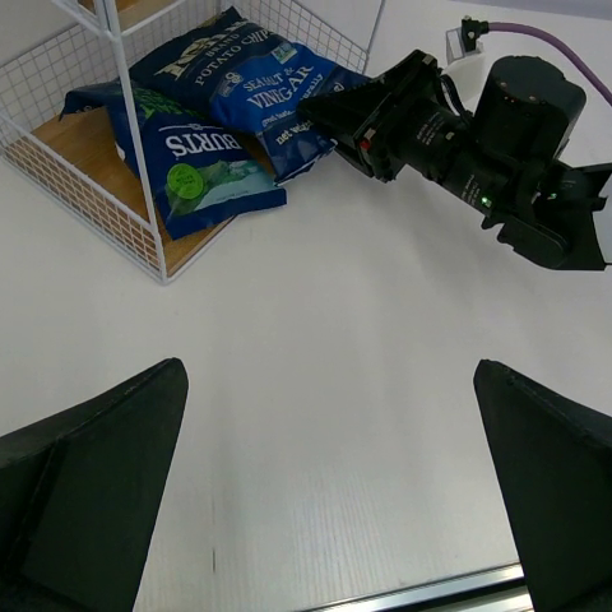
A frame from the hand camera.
Input: For alignment with the bag at [232, 70], would you move the gripper left or right?
Output: left
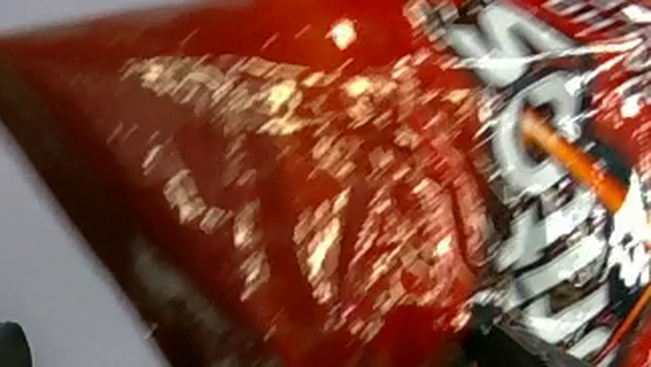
Input: For alignment with the bag at [498, 109], would you move the gripper left or right?
Output: right
